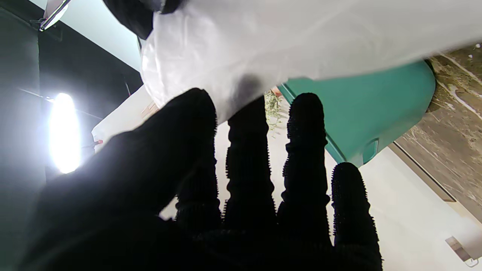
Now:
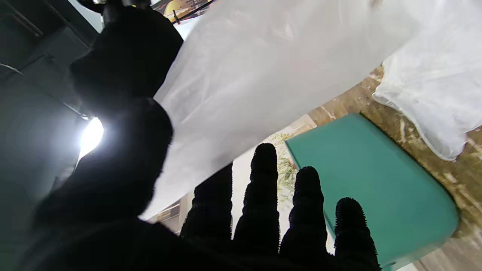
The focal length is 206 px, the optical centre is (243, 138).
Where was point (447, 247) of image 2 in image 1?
[425, 121]
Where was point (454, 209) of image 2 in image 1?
[432, 75]
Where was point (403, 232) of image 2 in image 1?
[383, 107]
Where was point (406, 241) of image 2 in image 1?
[386, 116]
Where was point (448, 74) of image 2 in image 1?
out of view
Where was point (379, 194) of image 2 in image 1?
[357, 77]
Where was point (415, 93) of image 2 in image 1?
out of view
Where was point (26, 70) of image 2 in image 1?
out of view
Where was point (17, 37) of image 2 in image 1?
out of view
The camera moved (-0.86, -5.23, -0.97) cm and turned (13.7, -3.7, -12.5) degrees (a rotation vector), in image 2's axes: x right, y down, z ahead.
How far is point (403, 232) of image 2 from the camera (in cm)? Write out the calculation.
Match in image 1: (383, 107)
Lens distortion: small
Without the rotation = (383, 107) rotated by (-13.7, 3.7, 12.5) degrees = (403, 190)
Parallax in y = 190 - 232 = -42 px
Pixels from centre = 190 - 138 = 52 px
Depth = (focal length · move down - pixels from centre · move ahead) / parallax = (206 · (-5.23) - 52 · (-0.97)) / (-42) = (-1077.38 - (-50.44)) / (-42) = -1026.94 / (-42) = 24.5 cm
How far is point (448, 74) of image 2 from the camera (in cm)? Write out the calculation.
Match in image 1: out of view, so can't triangulate
Depth ≈ 17.5 cm
